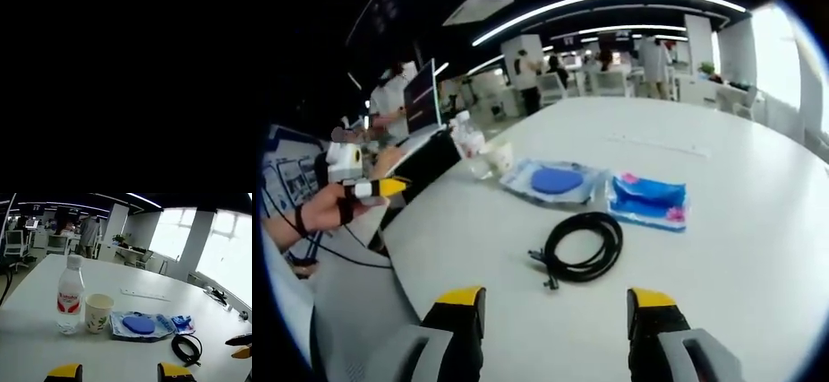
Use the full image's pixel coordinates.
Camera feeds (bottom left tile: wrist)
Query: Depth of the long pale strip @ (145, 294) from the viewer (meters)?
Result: 0.671 m
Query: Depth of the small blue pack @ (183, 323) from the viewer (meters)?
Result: 0.455 m
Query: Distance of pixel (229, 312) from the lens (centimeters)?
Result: 103.8 cm
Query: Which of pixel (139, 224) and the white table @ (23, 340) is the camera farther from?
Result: pixel (139, 224)
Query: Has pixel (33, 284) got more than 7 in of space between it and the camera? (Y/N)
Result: Y
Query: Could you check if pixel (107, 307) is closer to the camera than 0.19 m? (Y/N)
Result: N
